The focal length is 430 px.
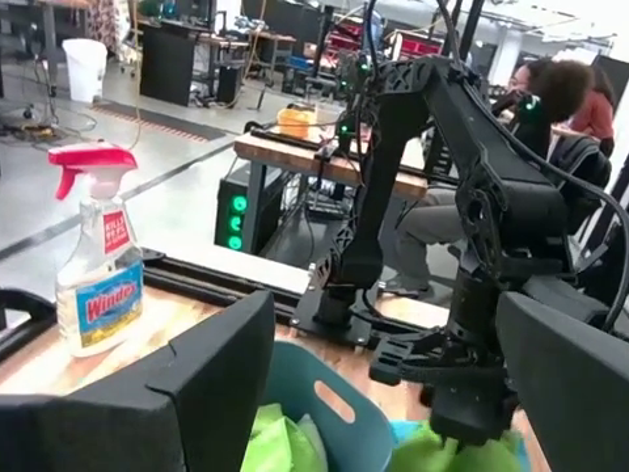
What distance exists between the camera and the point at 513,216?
30.9cm

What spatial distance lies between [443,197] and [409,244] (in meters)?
0.32

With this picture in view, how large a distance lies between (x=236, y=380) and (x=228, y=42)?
5825 millimetres

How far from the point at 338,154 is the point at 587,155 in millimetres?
1083

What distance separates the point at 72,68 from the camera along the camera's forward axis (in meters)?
4.81

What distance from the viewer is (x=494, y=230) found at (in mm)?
312

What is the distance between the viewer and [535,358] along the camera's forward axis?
8.4cm

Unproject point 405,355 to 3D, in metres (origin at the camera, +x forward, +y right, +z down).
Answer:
(0.402, 0.088, 0.116)

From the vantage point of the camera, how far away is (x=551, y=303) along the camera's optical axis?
0.913 feet

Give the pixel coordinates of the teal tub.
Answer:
(324, 392)

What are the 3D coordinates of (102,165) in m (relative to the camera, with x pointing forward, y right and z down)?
(0.489, -0.232, -0.077)

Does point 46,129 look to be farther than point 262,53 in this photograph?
No

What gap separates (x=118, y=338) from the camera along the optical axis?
594 mm

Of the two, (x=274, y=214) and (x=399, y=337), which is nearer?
(x=399, y=337)

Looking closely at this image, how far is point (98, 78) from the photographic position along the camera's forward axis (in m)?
4.92

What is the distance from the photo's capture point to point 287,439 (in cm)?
39.3

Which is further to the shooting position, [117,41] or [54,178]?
[117,41]

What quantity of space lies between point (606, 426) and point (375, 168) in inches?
20.28
